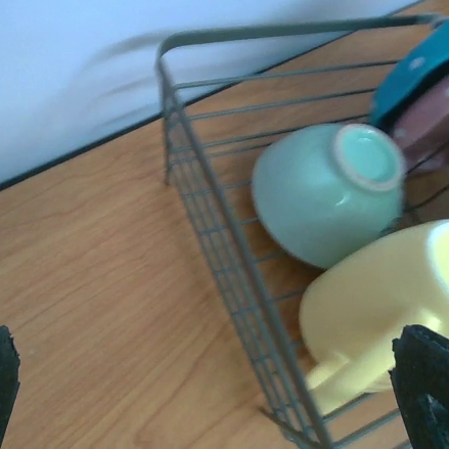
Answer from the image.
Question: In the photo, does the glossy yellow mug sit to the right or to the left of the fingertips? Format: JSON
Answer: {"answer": "right"}

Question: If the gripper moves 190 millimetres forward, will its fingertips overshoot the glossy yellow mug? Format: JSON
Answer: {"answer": true}

